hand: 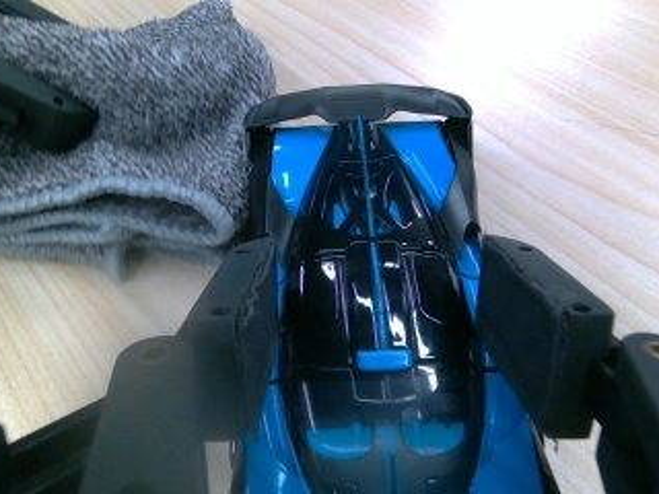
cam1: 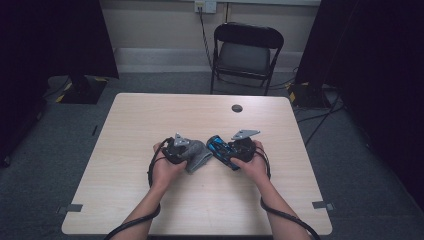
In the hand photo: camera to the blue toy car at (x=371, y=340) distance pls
0.086 m
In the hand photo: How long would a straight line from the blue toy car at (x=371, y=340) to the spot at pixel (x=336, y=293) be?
0.012 m
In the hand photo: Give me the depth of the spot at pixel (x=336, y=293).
0.091 m
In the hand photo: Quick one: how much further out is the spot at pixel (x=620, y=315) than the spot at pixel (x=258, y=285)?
0.052 m
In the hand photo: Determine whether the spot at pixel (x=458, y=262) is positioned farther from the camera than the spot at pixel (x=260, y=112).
No
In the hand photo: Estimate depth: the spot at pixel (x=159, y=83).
0.139 m
